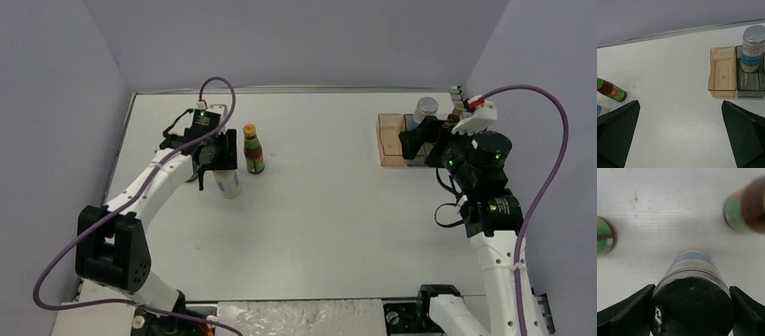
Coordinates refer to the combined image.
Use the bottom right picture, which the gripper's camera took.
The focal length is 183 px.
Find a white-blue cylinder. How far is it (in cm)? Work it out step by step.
Position in the image: (692, 314)
Endpoints: (659, 283), (730, 331)
Apparent span = sqrt((730 - 659)^2 + (331 - 283)^2) = 86 px
Real span: about 5.4 cm
Depth = focal length * real span / apparent span = 183 * 5.4 / 86 = 11.5 cm
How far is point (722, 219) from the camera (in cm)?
24.9
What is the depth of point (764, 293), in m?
0.278
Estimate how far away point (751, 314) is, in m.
0.087
